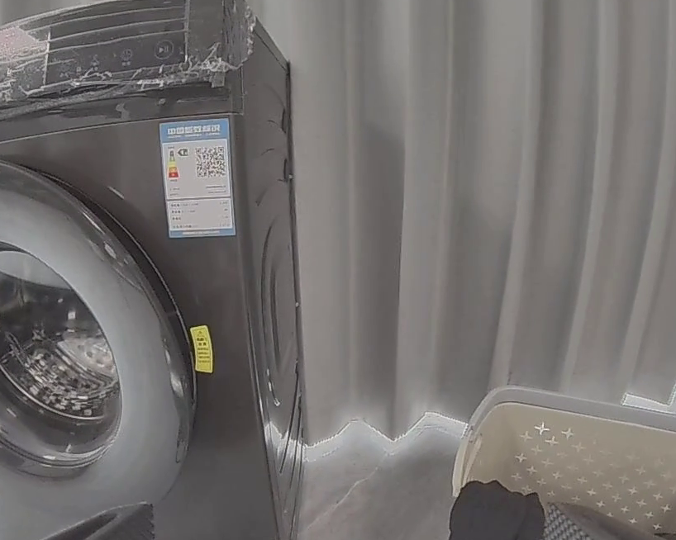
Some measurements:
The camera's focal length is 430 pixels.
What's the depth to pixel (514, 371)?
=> 988mm, roughly.
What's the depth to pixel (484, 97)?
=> 800mm, roughly.
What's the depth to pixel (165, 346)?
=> 390mm, roughly.
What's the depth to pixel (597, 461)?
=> 532mm, roughly.
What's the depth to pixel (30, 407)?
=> 538mm, roughly.
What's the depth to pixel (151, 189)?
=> 391mm, roughly.
